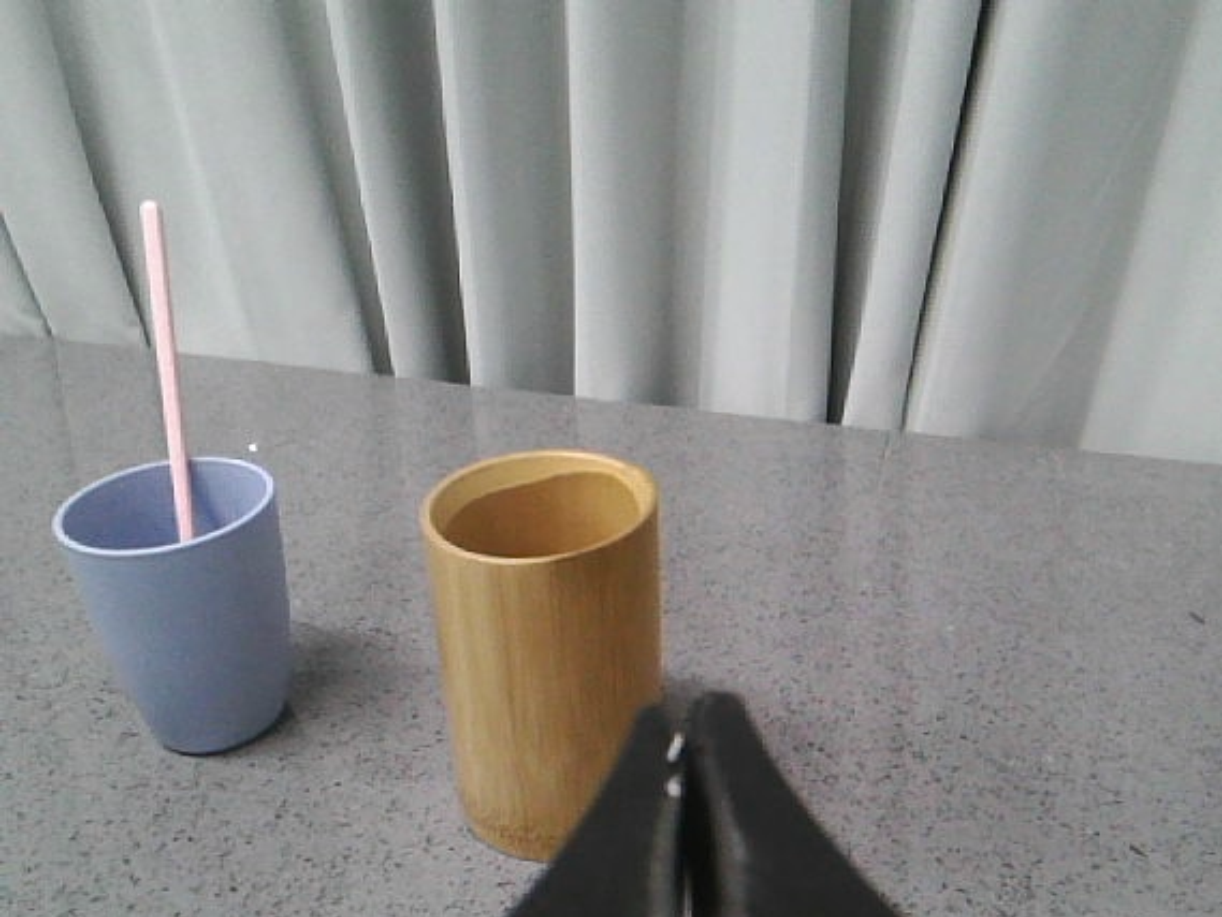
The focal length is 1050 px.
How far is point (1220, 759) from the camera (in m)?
0.435
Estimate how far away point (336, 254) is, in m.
0.793
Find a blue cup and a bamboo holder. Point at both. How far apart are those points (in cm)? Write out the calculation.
Blue cup: pixel (179, 604), depth ≈ 39.1 cm
Bamboo holder: pixel (542, 647), depth ≈ 33.9 cm
Offset in the image plane ≈ 14.0 cm
Depth offset = 39.1 − 33.9 = 5.2 cm
Total distance = √(offset in the image plane² + depth offset²) = √(14.0² + 5.2²) = 14.9 cm
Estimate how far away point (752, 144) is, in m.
0.672
